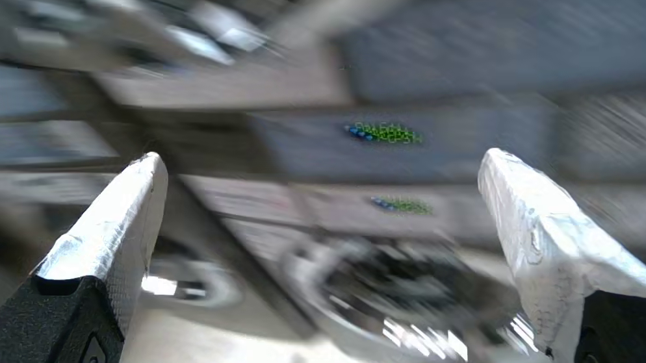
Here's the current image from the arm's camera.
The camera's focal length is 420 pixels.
Between point (299, 265) and point (158, 80), which is nearer the lens? -> point (158, 80)
Give the depth of point (429, 179) relative to the camera. Give it in inches. -> 18.5 inches
distance from point (429, 179) to point (41, 81) (inches)? -> 20.6 inches
How far does the camera sit from point (275, 345) (inches)? -> 57.4 inches
What distance is point (368, 356) from the camera at (inches)? -> 48.9 inches
I'm checking: point (340, 278) further than 80 inches from the camera? -> no
Estimate depth: point (41, 81). Give it in inches. -> 21.5 inches
How far from point (368, 356) is point (275, 345) (inches)? -> 14.6 inches
